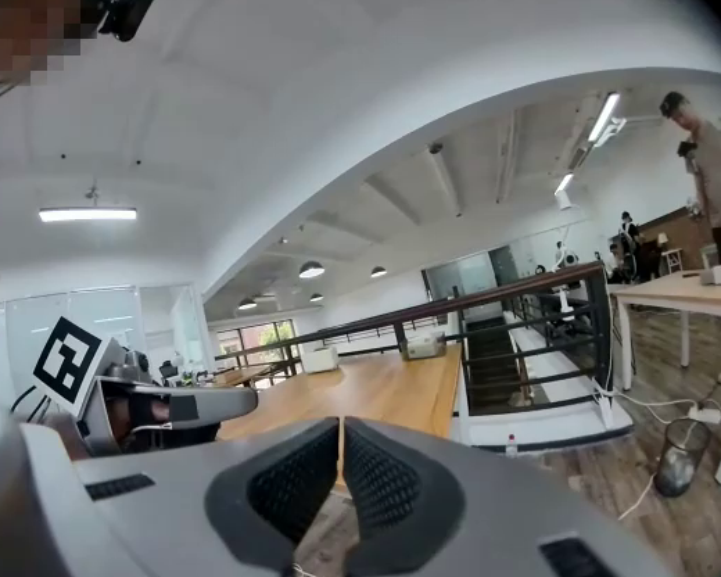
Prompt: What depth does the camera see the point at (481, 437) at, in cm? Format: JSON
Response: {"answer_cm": 110.0}

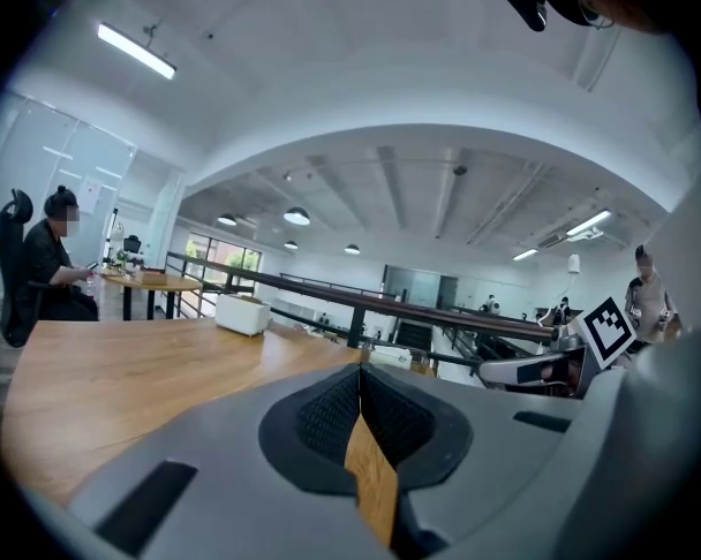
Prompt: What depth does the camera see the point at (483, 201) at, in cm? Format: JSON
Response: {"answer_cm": 337.2}

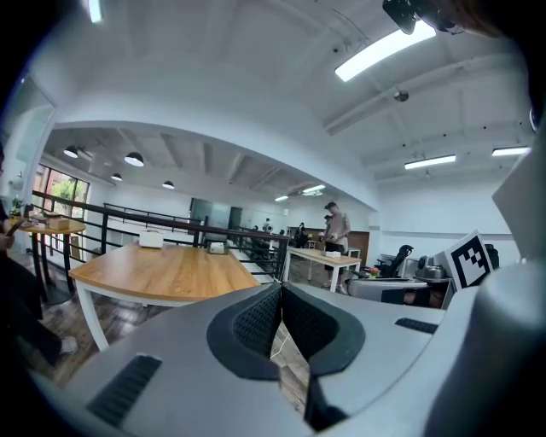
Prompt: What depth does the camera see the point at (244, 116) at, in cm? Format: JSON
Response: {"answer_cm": 174.7}

